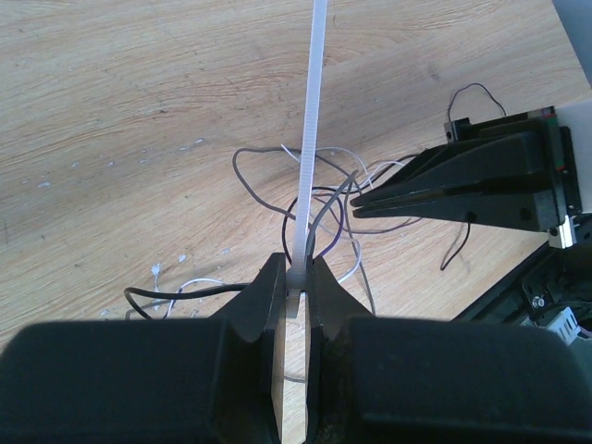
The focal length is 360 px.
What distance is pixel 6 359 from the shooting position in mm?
32

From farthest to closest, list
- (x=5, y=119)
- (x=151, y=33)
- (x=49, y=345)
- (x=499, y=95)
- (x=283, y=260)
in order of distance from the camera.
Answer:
(x=499, y=95) → (x=151, y=33) → (x=5, y=119) → (x=283, y=260) → (x=49, y=345)

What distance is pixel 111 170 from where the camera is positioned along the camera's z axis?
1.021 ft

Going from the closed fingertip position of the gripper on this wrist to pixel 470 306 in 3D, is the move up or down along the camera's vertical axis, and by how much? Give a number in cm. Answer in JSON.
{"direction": "down", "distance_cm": 8.4}

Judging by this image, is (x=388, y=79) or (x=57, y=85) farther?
(x=388, y=79)

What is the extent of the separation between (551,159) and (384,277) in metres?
0.231

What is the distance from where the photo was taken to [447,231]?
0.440 metres

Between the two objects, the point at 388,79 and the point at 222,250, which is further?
the point at 388,79

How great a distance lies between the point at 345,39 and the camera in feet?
1.379

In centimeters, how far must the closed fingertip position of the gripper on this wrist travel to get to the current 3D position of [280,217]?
21.5

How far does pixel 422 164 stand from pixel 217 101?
0.204 metres

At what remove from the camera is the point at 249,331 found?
0.070m

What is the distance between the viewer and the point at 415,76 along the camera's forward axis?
453mm

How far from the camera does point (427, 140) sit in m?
0.447

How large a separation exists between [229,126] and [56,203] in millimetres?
165

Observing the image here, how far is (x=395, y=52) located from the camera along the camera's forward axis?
0.445 metres

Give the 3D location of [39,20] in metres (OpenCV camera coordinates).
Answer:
(-0.218, -0.172, 0.304)

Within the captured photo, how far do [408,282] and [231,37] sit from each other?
0.324m

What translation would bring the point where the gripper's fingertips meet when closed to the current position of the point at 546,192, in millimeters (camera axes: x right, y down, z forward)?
(143, -34, 46)

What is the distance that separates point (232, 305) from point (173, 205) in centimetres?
25.8

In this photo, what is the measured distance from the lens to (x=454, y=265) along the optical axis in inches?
17.24

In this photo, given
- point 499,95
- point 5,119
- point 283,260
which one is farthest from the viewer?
point 499,95

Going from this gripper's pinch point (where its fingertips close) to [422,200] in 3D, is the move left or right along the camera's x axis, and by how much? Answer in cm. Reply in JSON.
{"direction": "right", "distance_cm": 9.1}

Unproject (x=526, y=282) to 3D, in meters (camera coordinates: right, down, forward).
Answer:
(0.297, 0.077, 0.463)

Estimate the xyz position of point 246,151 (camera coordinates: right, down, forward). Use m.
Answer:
(-0.049, -0.071, 0.359)

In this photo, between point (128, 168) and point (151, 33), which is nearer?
point (128, 168)
